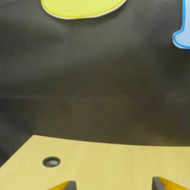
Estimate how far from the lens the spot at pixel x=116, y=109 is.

579 mm.

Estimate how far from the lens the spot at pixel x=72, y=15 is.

529 mm.

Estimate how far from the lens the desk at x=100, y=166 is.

500 mm.

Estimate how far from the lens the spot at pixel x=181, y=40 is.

477 mm.

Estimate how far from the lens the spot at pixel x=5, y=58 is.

613 mm.

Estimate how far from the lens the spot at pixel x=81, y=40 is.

545 mm.

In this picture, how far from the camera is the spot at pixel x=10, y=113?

668 mm.

